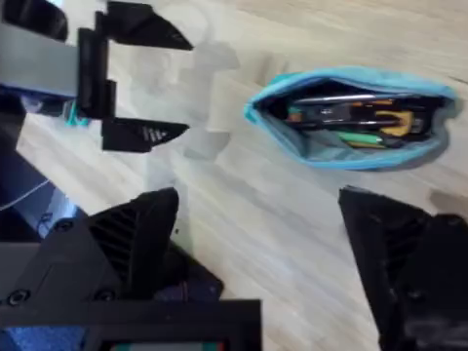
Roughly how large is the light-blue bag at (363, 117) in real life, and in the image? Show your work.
Real size ≈ 23.1 cm
Edges: (246, 117), (448, 117)
Size in pixels = 448 − 246 = 202 px
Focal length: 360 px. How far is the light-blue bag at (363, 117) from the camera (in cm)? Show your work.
Distance from the camera = focal length × real size ÷ size in pixels = 360 × 23.1 ÷ 202 = 41.2 cm
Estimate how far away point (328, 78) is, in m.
0.378
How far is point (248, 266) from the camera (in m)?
0.515
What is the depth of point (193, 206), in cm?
57.1
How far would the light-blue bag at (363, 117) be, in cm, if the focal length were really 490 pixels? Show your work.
Distance from the camera = focal length × real size ÷ size in pixels = 490 × 23.1 ÷ 202 = 56.0 cm
